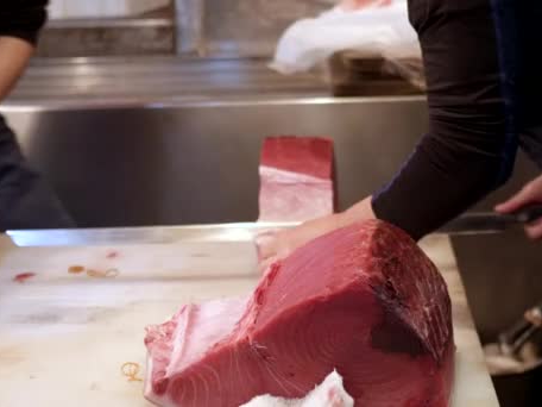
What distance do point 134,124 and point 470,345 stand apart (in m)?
1.17

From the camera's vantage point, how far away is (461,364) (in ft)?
3.29

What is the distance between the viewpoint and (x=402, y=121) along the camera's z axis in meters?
1.98

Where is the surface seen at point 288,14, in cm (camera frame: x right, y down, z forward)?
(5, -52, 236)

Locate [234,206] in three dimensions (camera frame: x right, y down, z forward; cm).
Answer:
(-9, 1, 206)

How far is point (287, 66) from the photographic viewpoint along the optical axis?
81.5 inches

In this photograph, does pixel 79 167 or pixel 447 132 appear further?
pixel 79 167

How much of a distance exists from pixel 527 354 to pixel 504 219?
0.34 meters

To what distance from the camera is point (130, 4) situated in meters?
2.32

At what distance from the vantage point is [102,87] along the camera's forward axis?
7.18ft

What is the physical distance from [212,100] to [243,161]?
0.16 metres

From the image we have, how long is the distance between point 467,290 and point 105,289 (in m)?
0.95

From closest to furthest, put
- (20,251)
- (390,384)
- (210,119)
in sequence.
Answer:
(390,384), (20,251), (210,119)

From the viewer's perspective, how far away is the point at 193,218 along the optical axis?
2.06m

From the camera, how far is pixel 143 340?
109cm

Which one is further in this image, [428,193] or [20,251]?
[20,251]

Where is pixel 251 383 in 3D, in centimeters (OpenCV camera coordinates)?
(-2, 19, 90)

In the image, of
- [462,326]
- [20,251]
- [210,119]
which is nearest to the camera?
[462,326]

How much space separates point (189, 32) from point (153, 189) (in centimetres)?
53

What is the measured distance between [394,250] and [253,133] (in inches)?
44.3

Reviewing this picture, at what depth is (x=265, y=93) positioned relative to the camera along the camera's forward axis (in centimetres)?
209

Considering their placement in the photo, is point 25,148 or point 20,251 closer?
point 20,251

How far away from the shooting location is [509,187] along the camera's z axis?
1.98 metres
